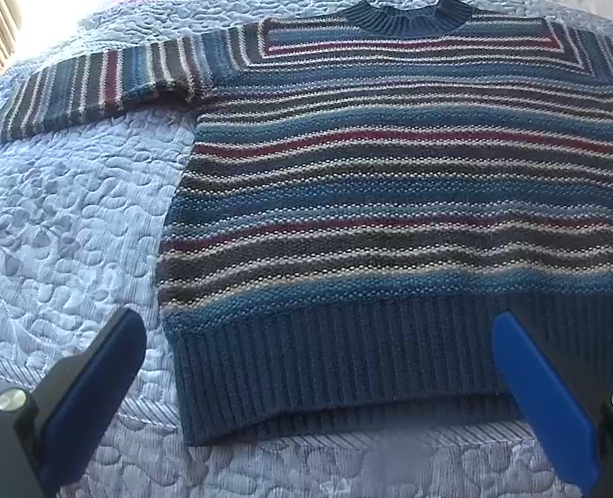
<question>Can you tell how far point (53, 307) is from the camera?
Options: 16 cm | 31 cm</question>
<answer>31 cm</answer>
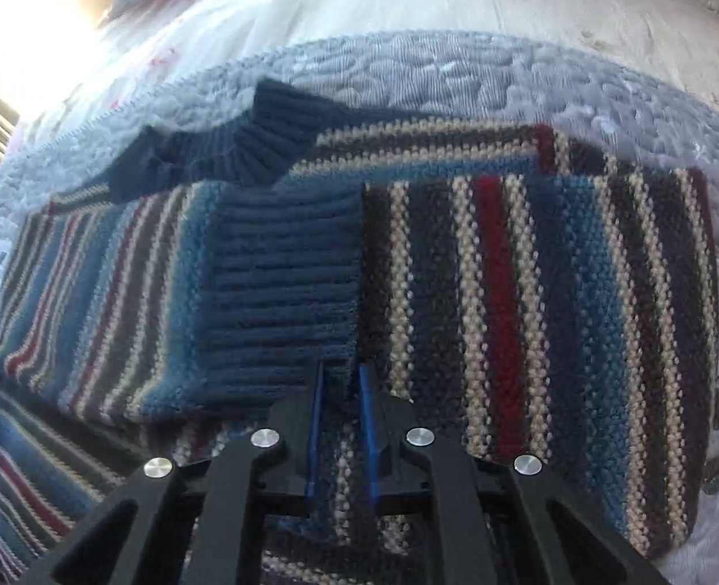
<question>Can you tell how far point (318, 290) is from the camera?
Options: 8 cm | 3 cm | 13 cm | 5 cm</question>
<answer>13 cm</answer>
